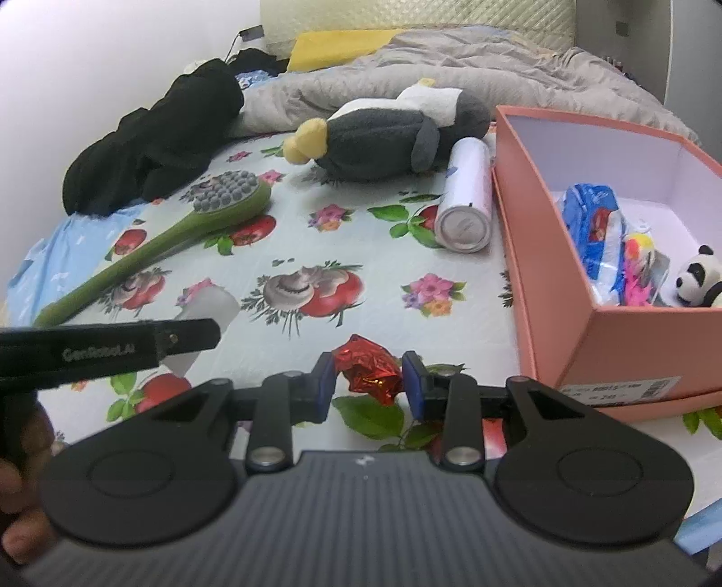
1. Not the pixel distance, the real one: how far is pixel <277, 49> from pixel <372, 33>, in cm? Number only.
60.4
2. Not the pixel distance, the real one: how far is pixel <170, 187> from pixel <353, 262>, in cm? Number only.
46.5
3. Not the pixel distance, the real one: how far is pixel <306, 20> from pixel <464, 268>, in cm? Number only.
196.3
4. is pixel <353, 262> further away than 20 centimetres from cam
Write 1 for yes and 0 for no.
1
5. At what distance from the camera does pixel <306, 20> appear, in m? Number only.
1.500
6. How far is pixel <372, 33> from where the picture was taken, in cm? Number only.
146.2
